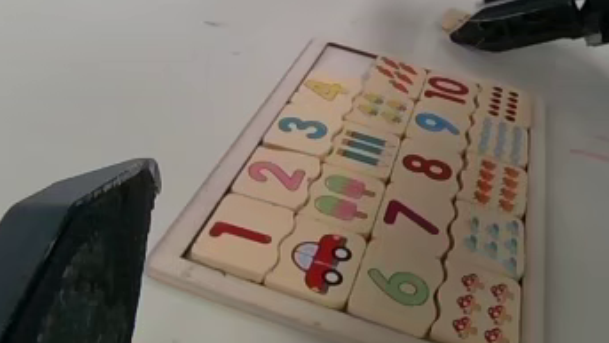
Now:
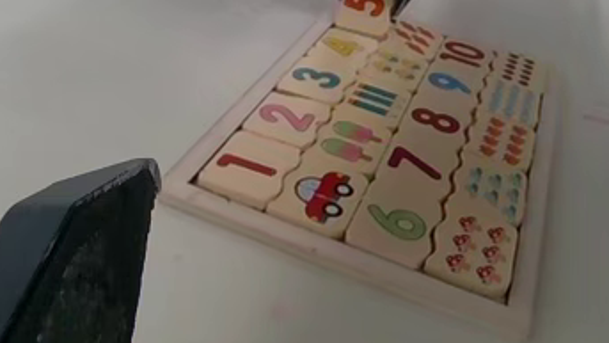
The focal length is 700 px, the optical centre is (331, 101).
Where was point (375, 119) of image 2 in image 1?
[366, 171]
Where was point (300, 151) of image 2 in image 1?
[294, 213]
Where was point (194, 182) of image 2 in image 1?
[187, 256]
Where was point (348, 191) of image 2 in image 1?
[347, 254]
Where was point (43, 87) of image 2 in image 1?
[21, 156]
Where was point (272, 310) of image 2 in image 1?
out of view
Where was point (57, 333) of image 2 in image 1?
on the gripper
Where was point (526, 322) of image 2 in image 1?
out of view
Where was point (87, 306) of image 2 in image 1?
on the gripper
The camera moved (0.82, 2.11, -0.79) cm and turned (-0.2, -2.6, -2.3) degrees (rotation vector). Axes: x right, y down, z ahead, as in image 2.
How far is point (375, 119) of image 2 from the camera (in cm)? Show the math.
In image 1: (366, 171)
Lens distortion: small
With the camera's turn undone = (366, 171) rotated by (0.2, 2.6, 2.3) degrees = (395, 171)
Shift in y = 171 - 119 = 52 px
Pixels from centre = 171 - 101 = 70 px
Depth = (focal length × move down - pixels from centre × move ahead) / shift = (700 × 2.11 - 70 × (-0.79)) / 52 = (1477 - (-55.3)) / 52 = 1532.3 / 52 = 29.5 cm
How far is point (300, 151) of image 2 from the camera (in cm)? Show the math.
In image 1: (294, 213)
Lens distortion: small
With the camera's turn undone = (294, 213) rotated by (0.2, 2.6, 2.3) degrees = (321, 209)
Shift in y = 209 - 151 = 58 px
Pixels from centre = 209 - 101 = 108 px
Depth = (focal length × move down - pixels from centre × move ahead) / shift = (700 × 2.11 - 108 × (-0.79)) / 58 = (1477 - (-85.32)) / 58 = 1562.32 / 58 = 26.9 cm
